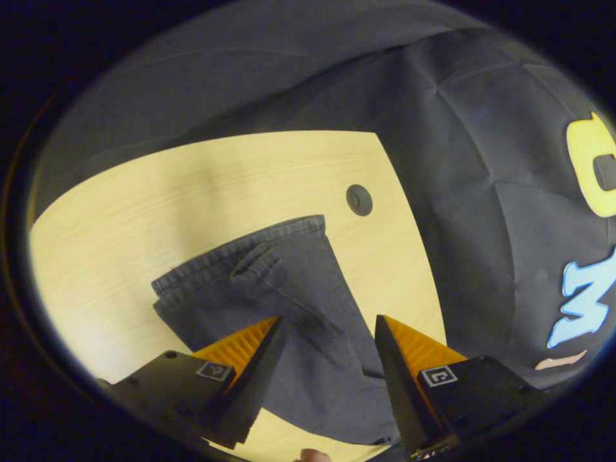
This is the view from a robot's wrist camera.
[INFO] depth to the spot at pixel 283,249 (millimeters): 258
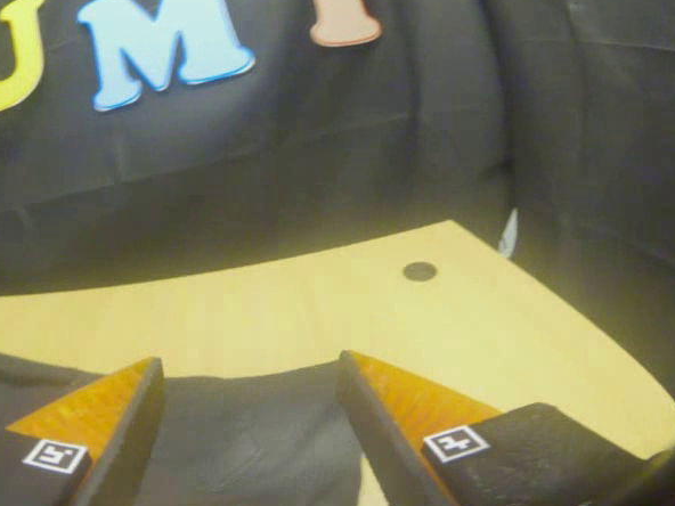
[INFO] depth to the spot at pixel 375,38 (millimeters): 674
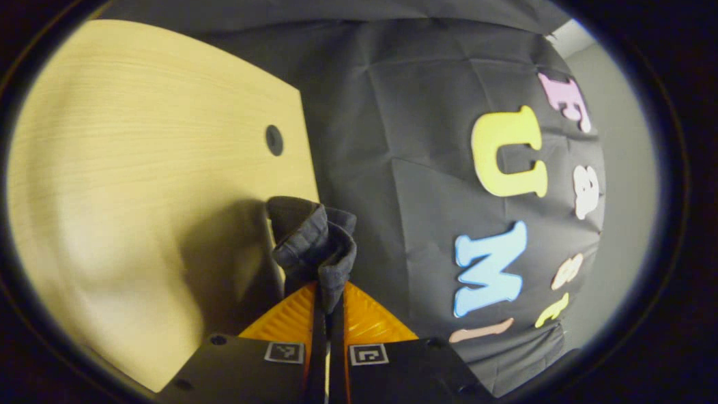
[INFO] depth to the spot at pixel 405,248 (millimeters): 718
